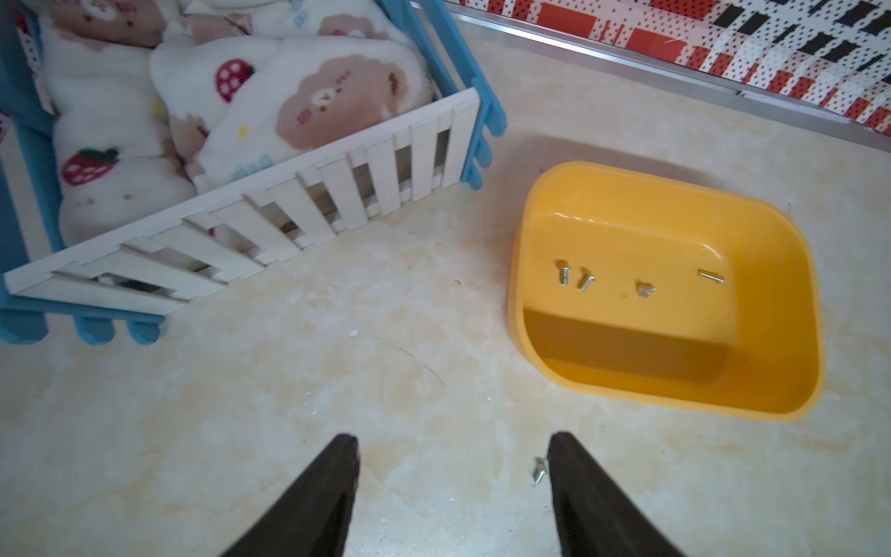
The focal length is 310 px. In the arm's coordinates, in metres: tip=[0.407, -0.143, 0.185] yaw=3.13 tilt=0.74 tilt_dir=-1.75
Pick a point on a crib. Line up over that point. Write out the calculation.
Crib: at (106, 279)
Where the gripper would land: (420, 395)
Gap right in the picture ≈ -0.192 m
Gap up in the picture ≈ 0.070 m
Picture right, in the arm's axes = (cos(yaw), sin(yaw)) = (cos(3.13), sin(3.13)) = (-1.000, 0.012)
Picture up, in the arm's axes = (-sin(yaw), cos(yaw)) = (-0.012, -1.000)
Move = gap right · picture right + gap up · picture up = -0.192 · (-1.000, 0.012) + 0.070 · (-0.012, -1.000) = (0.191, -0.072) m
Goal = tip + move = (0.407, -0.143) + (0.191, -0.072) = (0.598, -0.215) m
Distance to move = √(0.191² + (-0.072)²) = 0.204 m
Lined up already (within 0.02 m)? 0.204 ≥ 0.02, so no
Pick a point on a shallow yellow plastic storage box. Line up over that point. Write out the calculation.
Shallow yellow plastic storage box: at (710, 345)
Where the gripper would land: (420, 395)
Gap right in the picture ≈ 0.272 m
Gap up in the picture ≈ 0.038 m
Picture right, in the arm's axes = (cos(yaw), sin(yaw)) = (cos(3.13), sin(3.13)) = (-1.000, 0.012)
Picture up, in the arm's axes = (-sin(yaw), cos(yaw)) = (-0.012, -1.000)
Move = gap right · picture right + gap up · picture up = 0.272 · (-1.000, 0.012) + 0.038 · (-0.012, -1.000) = (-0.272, -0.035) m
Goal = tip + move = (0.407, -0.143) + (-0.272, -0.035) = (0.135, -0.178) m
Distance to move = √((-0.272)² + (-0.035)²) = 0.274 m
Lined up already (within 0.02 m)? 0.274 ≥ 0.02, so no
